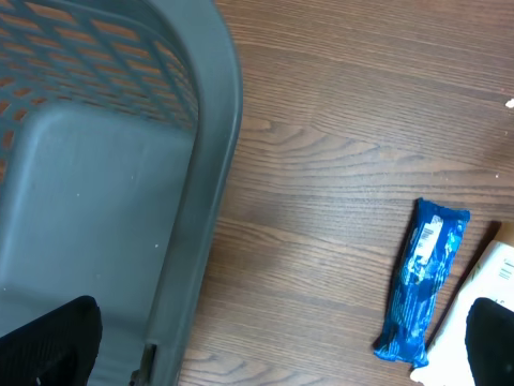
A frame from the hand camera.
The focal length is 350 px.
I can touch the basket at (88, 86) with my fingertips by moving 0.180 m left, 0.020 m up and 0.266 m forward.
Compared with the fingertips, the white tube at (499, 279) sits off to the side by 0.239 m right.
The side-to-side move that centers the gripper on the blue packet at (440, 223) is 0.180 m right.
Along the gripper's pointing direction, the blue packet at (440, 223) lies ahead of the fingertips by 0.261 m.
Moving straight along its axis, the tool tip reaches the level of the white tube at (499, 279) after 0.225 m.
